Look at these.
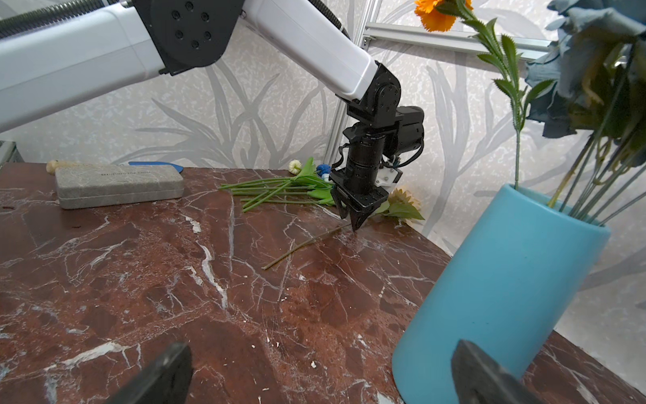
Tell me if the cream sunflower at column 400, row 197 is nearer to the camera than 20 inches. No
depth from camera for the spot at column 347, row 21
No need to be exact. 30 inches
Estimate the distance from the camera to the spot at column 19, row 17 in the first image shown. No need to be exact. 8 inches
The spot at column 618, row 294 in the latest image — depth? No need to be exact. 17 inches
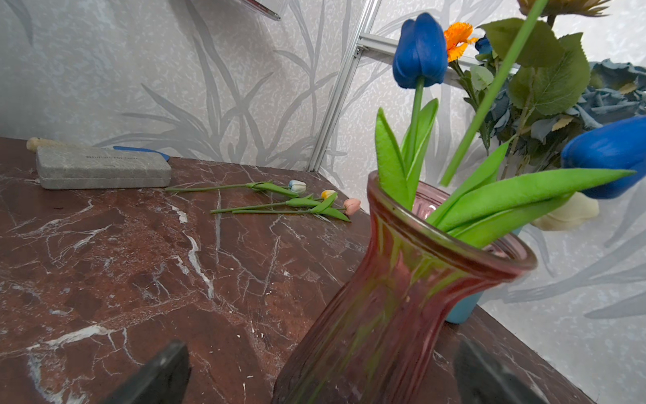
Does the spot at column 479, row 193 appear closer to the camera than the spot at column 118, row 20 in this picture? Yes
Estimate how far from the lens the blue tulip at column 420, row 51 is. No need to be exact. 7 inches
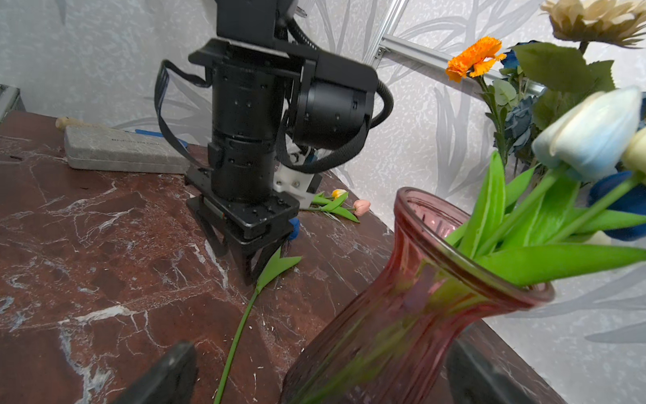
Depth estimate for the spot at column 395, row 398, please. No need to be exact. 7 inches
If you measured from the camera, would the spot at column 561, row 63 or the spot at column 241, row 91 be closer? The spot at column 241, row 91
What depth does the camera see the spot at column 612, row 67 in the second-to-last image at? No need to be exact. 14 inches
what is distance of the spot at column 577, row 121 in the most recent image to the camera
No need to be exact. 5 inches
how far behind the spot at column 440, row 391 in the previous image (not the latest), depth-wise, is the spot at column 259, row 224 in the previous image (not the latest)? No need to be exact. 6 inches
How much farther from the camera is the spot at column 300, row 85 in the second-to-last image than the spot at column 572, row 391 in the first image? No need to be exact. 17 inches
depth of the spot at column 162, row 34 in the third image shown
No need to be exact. 21 inches
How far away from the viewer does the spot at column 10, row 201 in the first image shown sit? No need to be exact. 14 inches
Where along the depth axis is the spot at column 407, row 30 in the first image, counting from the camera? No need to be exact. 26 inches
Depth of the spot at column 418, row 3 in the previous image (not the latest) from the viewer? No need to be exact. 27 inches
